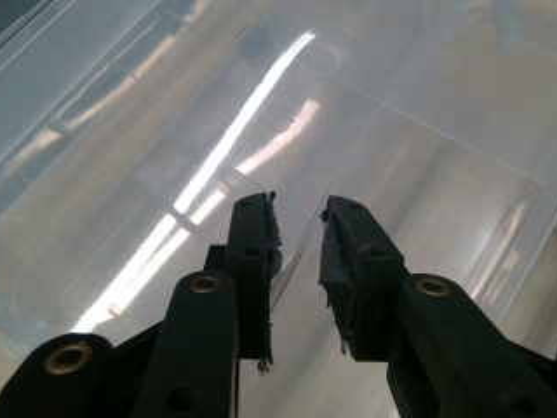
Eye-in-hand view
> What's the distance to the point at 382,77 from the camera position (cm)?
35.3 centimetres
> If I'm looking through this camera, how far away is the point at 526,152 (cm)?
31.4 centimetres
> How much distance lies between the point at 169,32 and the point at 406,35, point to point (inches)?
9.6 inches
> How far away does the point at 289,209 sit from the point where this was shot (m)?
0.314 metres
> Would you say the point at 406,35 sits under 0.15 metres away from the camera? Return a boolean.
false
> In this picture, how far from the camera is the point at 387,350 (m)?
0.082 metres
